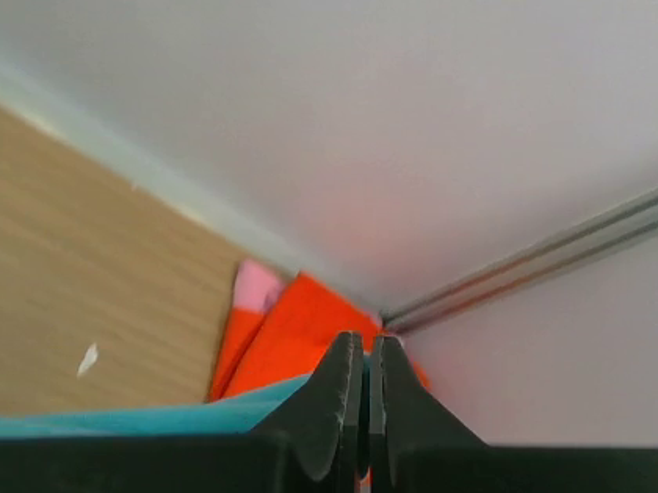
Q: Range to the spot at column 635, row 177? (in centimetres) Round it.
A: roughly 56 cm
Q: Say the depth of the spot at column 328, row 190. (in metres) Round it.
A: roughly 0.66 m
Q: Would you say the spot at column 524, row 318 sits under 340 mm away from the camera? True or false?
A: false
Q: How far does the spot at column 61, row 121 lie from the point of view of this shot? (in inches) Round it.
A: roughly 25 in
